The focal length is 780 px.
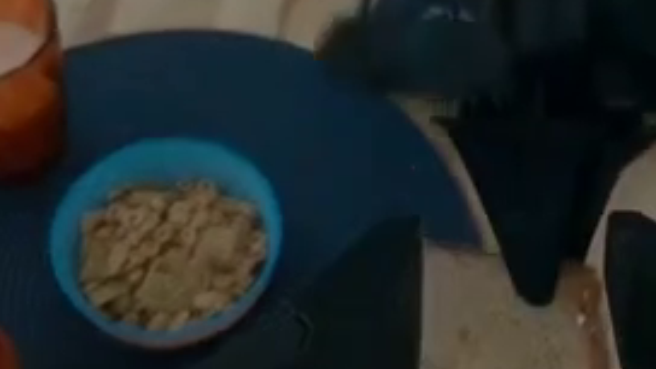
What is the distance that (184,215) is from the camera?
46.9cm

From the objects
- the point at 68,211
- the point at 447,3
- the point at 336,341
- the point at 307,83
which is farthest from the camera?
the point at 307,83

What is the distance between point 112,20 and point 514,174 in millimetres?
414

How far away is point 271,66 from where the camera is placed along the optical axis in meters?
0.588

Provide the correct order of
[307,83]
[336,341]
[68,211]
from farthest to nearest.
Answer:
1. [307,83]
2. [68,211]
3. [336,341]

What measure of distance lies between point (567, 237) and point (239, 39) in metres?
0.376

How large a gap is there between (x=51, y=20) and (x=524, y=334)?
314 millimetres

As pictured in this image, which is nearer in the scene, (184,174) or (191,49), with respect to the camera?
(184,174)

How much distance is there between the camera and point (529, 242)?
281 millimetres

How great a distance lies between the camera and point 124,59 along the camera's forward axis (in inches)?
22.95

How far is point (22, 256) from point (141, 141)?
0.102 meters

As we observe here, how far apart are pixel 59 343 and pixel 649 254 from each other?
438 mm

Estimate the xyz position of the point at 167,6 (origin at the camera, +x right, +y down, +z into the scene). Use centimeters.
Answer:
(-12.1, -13.8, 61.7)

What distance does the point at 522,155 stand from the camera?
27.6 cm

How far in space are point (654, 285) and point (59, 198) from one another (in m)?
0.482

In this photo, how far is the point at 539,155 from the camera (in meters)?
0.273

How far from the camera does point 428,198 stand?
21.20 inches

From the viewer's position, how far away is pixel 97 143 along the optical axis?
545 mm

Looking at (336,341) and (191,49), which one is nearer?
(336,341)

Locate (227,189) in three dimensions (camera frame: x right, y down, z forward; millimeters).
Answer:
(-59, 2, 491)

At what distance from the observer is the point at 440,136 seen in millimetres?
566

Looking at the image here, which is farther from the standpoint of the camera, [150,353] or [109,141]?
[109,141]

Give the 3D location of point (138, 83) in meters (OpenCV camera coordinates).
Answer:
(-0.131, -0.072, 0.572)
